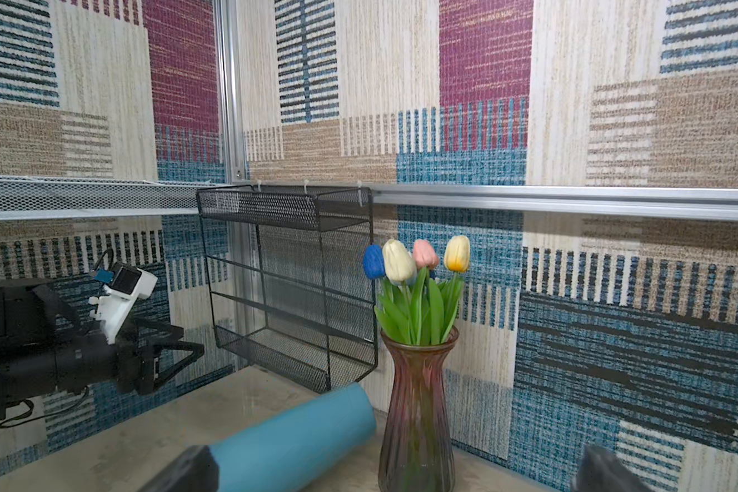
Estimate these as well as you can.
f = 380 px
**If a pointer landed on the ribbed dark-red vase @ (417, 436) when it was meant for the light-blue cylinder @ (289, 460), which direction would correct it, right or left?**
left

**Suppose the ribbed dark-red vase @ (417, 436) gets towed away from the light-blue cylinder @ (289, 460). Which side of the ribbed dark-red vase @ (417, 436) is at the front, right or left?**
right

